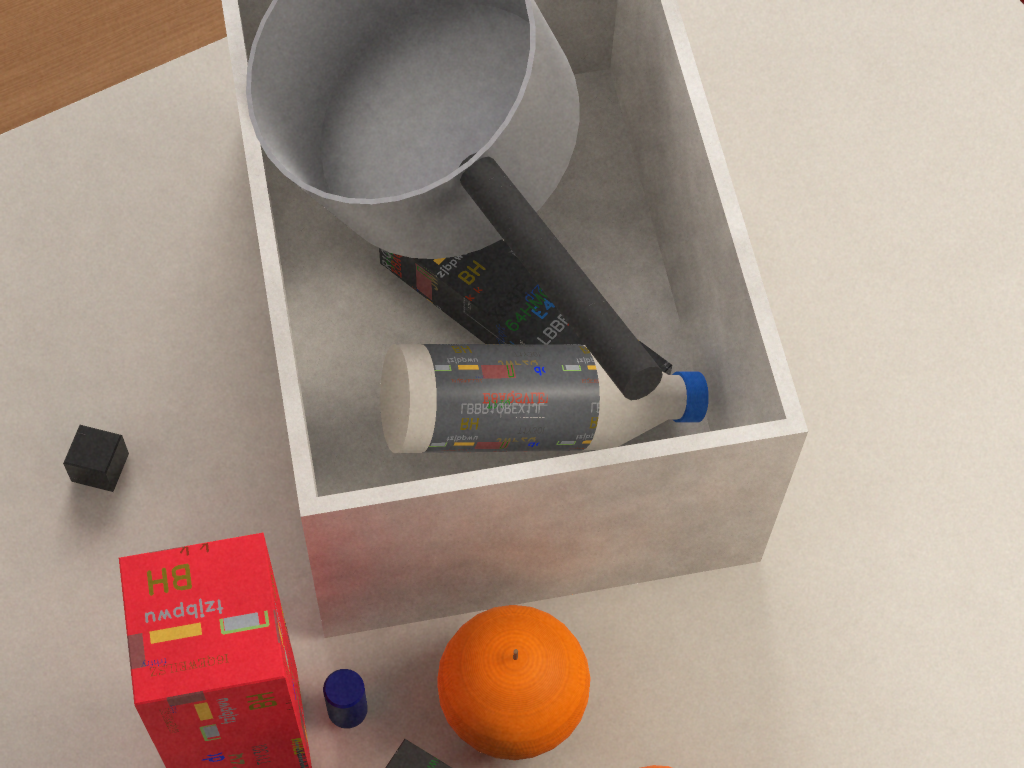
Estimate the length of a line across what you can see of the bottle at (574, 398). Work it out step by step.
Actual span ≈ 19.0 cm
Edge pixels: (380, 398), (708, 398)
Span in pixels = 708 - 380 = 328 px
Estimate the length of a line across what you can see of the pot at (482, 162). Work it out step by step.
Actual span ≈ 14.4 cm
Edge pixels: (425, 258), (556, 41)
Span in pixels = √((556 - 425)² + (258 - 41)²) = 253 px
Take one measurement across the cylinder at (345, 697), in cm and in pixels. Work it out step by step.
Actual span ≈ 2.2 cm
Edge pixels: (325, 702), (365, 694)
Span in pixels = √((365 - 325)² + (702 - 694)²) = 41 px
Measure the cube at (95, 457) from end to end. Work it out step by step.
Actual span ≈ 3.3 cm
Edge pixels: (89, 485), (103, 430)
Span in pixels = √((103 - 89)² + (485 - 430)²) = 57 px
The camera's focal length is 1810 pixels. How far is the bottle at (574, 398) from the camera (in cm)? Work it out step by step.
Depth = focal length × actual span / span in pixels = 1810 × 19.0 / 328 = 104.8 cm
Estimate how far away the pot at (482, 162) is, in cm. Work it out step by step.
Depth = focal length × actual span / span in pixels = 1810 × 14.4 / 253 = 103.0 cm
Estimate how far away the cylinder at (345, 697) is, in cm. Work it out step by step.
Depth = focal length × actual span / span in pixels = 1810 × 2.2 / 41 = 97.1 cm
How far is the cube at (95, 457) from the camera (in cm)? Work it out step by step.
Depth = focal length × actual span / span in pixels = 1810 × 3.3 / 57 = 104.8 cm
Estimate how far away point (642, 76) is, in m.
1.136
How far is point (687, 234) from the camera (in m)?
1.082
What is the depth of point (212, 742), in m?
0.886
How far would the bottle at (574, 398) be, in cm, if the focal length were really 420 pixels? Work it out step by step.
Depth = focal length × actual span / span in pixels = 420 × 19.0 / 328 = 24.3 cm
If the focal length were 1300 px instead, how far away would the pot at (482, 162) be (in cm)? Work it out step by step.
Depth = focal length × actual span / span in pixels = 1300 × 14.4 / 253 = 74.0 cm
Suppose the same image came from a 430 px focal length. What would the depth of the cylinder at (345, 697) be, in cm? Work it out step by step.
Depth = focal length × actual span / span in pixels = 430 × 2.2 / 41 = 23.1 cm
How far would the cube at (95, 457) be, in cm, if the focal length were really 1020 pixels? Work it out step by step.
Depth = focal length × actual span / span in pixels = 1020 × 3.3 / 57 = 59.1 cm
